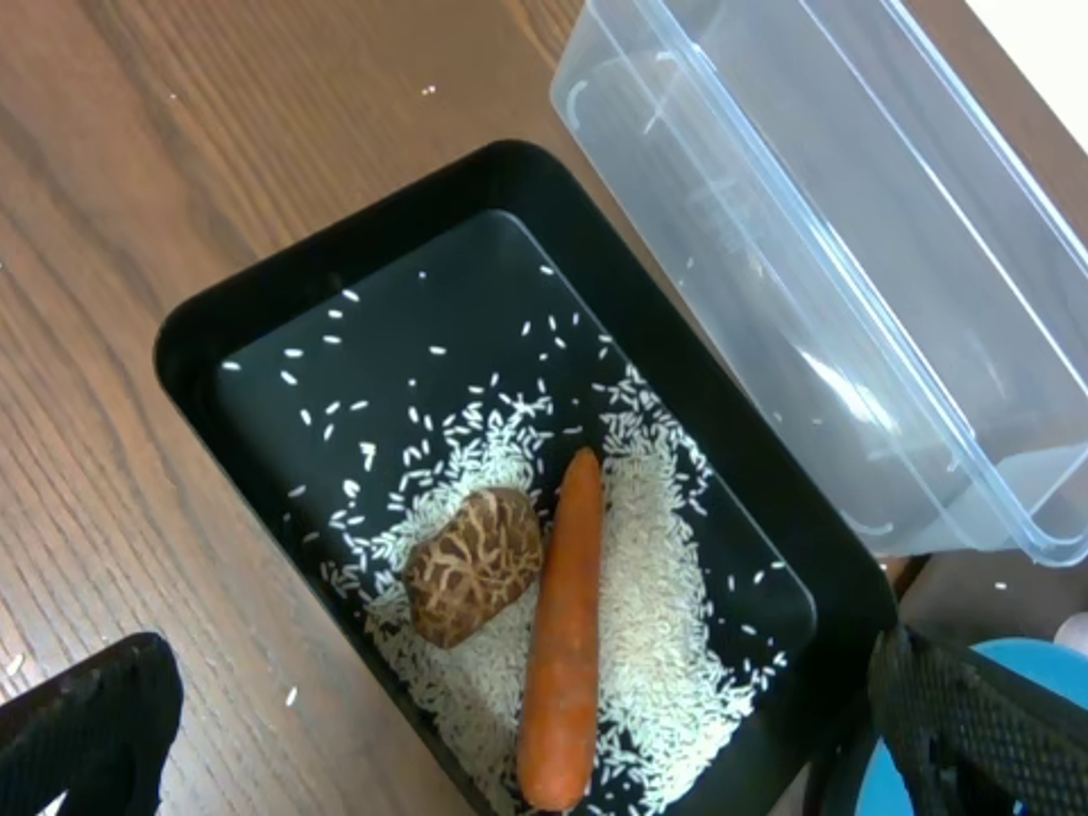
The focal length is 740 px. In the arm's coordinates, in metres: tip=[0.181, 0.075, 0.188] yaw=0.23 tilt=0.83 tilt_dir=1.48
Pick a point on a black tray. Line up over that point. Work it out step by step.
Black tray: pixel (495, 218)
Where the gripper would land: (360, 658)
Gap right in the image ≈ 0.050 m
Gap up in the image ≈ 0.198 m
Image right, in the arm's axes = (cos(yaw), sin(yaw)) = (cos(0.23), sin(0.23)) = (0.974, 0.228)
Image up, in the arm's axes = (-sin(yaw), cos(yaw)) = (-0.228, 0.974)
Move = gap right · image right + gap up · image up = 0.050 · (0.974, 0.228) + 0.198 · (-0.228, 0.974) = (0.004, 0.204) m
New position = tip + move = (0.181, 0.075) + (0.004, 0.204) = (0.185, 0.279) m
Distance to move = √(0.004² + 0.204²) = 0.204 m
Lined up already (within 0.02 m)? 0.204 ≥ 0.02, so no
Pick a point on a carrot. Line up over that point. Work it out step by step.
Carrot: pixel (561, 690)
Where the gripper would land: (360, 658)
Gap right in the image ≈ 0.071 m
Gap up in the image ≈ -0.011 m
Image right, in the arm's axes = (cos(yaw), sin(yaw)) = (cos(0.23), sin(0.23)) = (0.974, 0.228)
Image up, in the arm's axes = (-sin(yaw), cos(yaw)) = (-0.228, 0.974)
Move = gap right · image right + gap up · image up = 0.071 · (0.974, 0.228) + (-0.011) · (-0.228, 0.974) = (0.072, 0.005) m
New position = tip + move = (0.181, 0.075) + (0.072, 0.005) = (0.253, 0.080) m
Distance to move = √(0.072² + 0.005²) = 0.072 m
Lined up already (within 0.02 m)? 0.072 ≥ 0.02, so no
